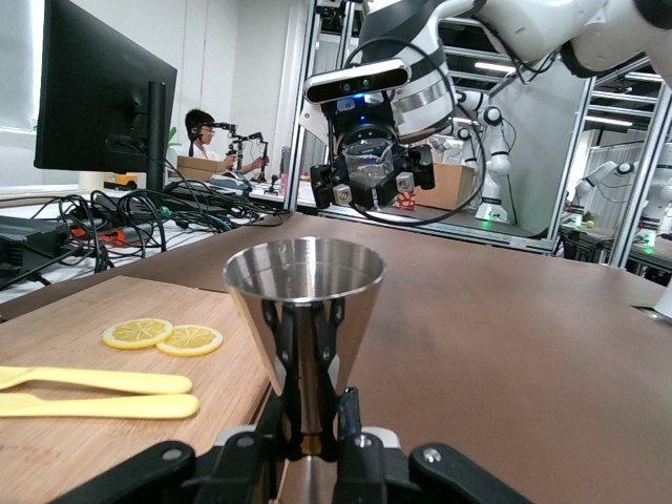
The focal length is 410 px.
If you stretched a string from the jigger @ [306, 306] straight to pixel [33, 264], how long would it be, in millimetres? A rough figure will do.
567 mm

Checking: how far is pixel [89, 442] from pixel [63, 335], in millimetres? A rough figure will do.
The distance is about 154 mm.

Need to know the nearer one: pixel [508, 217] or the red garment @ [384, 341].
The camera can't see the red garment from here.

